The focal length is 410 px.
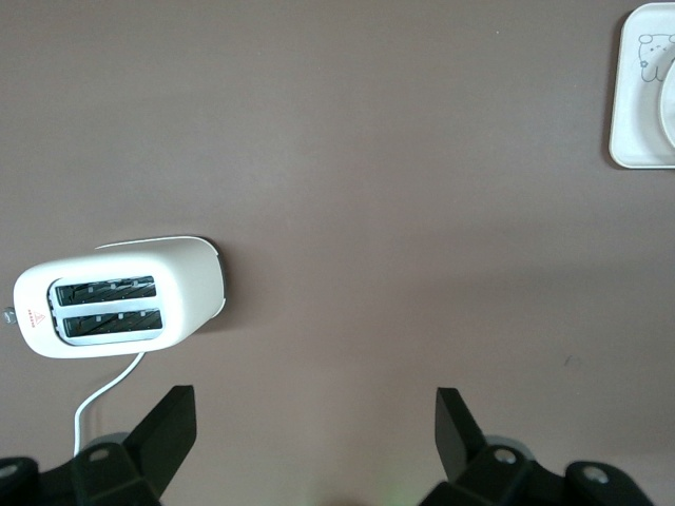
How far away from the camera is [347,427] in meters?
0.69

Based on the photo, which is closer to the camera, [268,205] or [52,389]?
[268,205]

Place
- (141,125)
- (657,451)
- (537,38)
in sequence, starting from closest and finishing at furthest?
1. (537,38)
2. (141,125)
3. (657,451)

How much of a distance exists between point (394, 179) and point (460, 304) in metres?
0.22

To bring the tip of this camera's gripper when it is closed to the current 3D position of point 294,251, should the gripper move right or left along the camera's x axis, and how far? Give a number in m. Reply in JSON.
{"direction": "left", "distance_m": 0.062}

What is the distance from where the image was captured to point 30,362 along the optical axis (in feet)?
2.29

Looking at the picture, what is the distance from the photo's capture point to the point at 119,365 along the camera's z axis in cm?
69.1

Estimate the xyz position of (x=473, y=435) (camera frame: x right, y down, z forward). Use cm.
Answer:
(3.8, 5.1, 11.6)

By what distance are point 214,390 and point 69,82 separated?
537 millimetres

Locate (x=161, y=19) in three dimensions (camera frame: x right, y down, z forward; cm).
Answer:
(-26.4, -35.2, 59.8)

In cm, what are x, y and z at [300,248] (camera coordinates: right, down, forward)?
(-6.4, -1.5, 64.5)

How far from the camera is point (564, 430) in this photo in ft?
2.21

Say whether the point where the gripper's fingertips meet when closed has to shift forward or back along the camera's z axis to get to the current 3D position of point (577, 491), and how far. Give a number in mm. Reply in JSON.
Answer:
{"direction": "back", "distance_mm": 71}

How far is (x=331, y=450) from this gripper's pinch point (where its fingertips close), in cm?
59.9

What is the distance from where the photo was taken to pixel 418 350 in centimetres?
66.3

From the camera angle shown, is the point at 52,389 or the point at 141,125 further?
the point at 52,389

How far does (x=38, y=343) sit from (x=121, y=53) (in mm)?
430

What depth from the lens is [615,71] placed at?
58.2 centimetres

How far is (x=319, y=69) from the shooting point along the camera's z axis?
59.9cm

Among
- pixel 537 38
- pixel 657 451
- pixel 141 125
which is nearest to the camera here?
pixel 537 38

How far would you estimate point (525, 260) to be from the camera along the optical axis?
24.88 inches

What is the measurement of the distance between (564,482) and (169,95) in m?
0.68

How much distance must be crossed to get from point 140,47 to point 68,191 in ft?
0.83

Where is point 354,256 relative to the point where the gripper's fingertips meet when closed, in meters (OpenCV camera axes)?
(0.032, -0.064, 0.479)

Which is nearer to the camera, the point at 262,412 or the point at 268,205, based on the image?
the point at 268,205

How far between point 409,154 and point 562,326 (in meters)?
0.36

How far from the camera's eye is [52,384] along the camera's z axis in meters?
0.70
